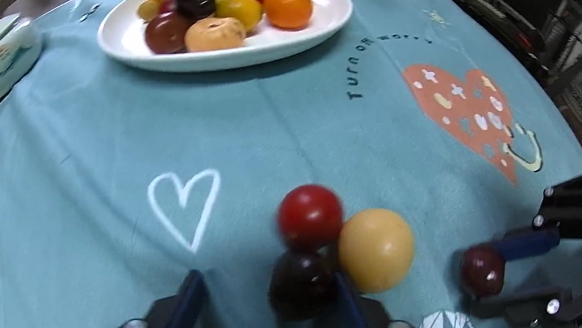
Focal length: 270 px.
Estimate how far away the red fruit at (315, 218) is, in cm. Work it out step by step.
Real span ≈ 3.0 cm
Edge pixels: (277, 218), (343, 218)
Apparent span = 343 − 277 = 66 px
Depth = focal length × real span / apparent span = 270 × 3.0 / 66 = 12.3 cm
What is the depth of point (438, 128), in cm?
17.2
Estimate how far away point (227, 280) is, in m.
0.127
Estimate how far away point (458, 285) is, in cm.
12.6
